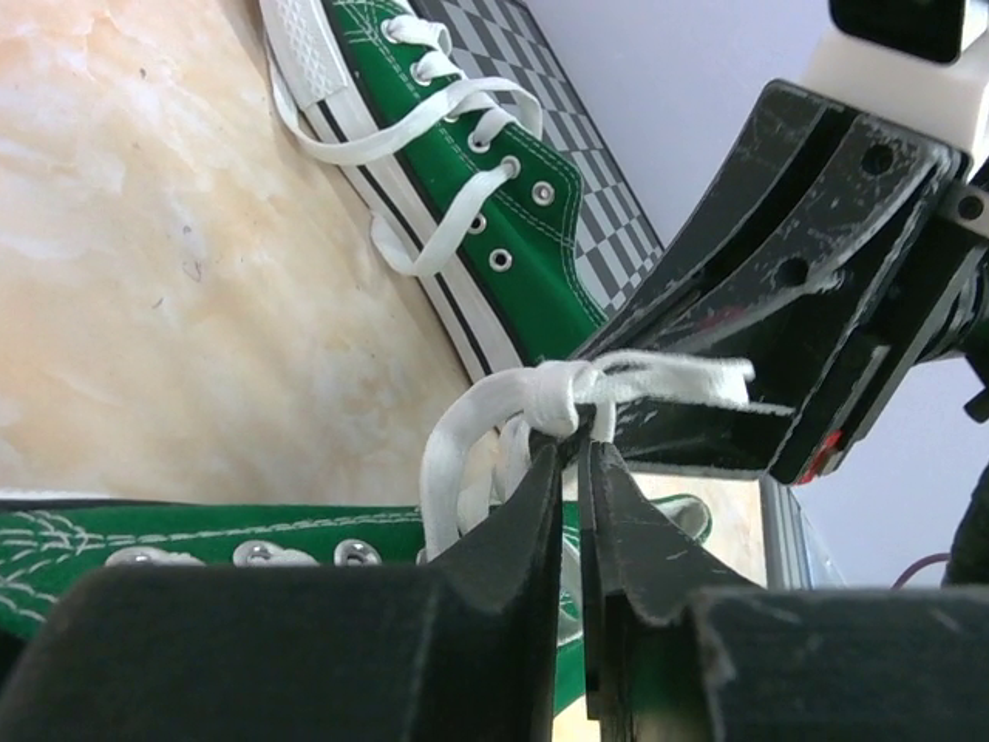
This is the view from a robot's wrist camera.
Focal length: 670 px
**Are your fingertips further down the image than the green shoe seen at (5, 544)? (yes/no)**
no

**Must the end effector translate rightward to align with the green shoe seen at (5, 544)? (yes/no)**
no

